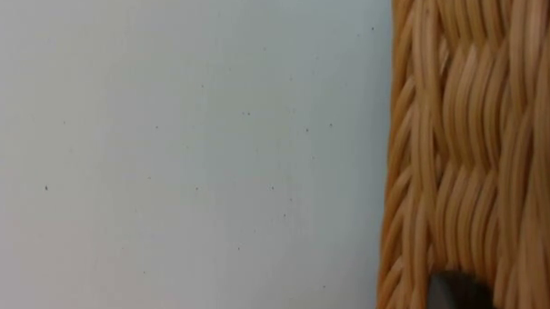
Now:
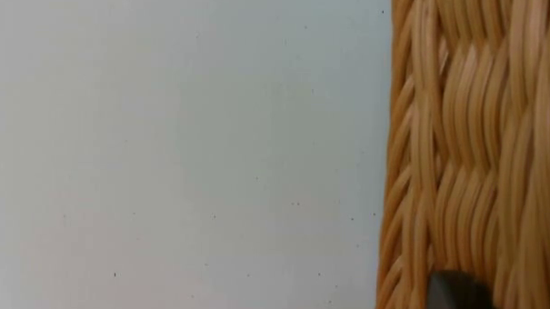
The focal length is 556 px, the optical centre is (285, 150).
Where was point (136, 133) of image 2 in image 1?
[61, 31]
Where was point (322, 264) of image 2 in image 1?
[275, 174]
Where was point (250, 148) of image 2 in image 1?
[193, 51]
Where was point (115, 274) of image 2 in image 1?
[48, 187]
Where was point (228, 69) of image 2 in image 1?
out of view
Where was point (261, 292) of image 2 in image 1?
[211, 203]
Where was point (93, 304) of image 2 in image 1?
[24, 218]
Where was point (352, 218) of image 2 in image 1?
[306, 127]
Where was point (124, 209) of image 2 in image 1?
[52, 116]
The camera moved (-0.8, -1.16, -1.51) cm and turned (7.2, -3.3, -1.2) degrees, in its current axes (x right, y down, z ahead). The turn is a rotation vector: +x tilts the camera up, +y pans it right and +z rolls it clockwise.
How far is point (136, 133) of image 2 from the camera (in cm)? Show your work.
Same point in image 1: (61, 31)
Lens distortion: small
Without the rotation = (61, 31) rotated by (-7.2, 3.3, 1.2) degrees = (103, 100)
Disparity in x = 103 - 136 = -33 px
Pixels from centre = 103 - 285 = -182 px
Depth = (focal length * move right - pixels from centre * move ahead) / disparity = (556 * (-0.8) - (-182) * (-1.51)) / (-33) = (-444.8 - 274.82) / (-33) = -719.62 / (-33) = 21.8 cm
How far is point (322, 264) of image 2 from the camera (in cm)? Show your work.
Same point in image 1: (275, 174)
Lens distortion: small
Without the rotation = (275, 174) rotated by (-7.2, 3.3, 1.2) degrees = (306, 245)
Disparity in y = 245 - 264 = -19 px
Pixels from centre = 245 - 150 = 95 px
Depth = (focal length * move down - pixels from centre * move ahead) / disparity = (556 * (-1.16) - 95 * (-1.51)) / (-19) = (-644.96 - (-143.45)) / (-19) = -501.51 / (-19) = 26.4 cm
